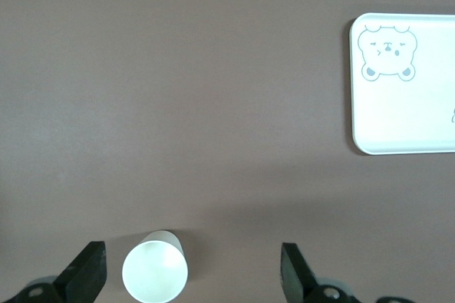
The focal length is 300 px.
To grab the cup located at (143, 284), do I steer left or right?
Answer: left
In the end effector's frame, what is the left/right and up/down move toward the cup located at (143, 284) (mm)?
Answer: 67 millimetres to the left and 109 millimetres down
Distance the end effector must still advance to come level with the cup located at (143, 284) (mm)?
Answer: ~163 millimetres
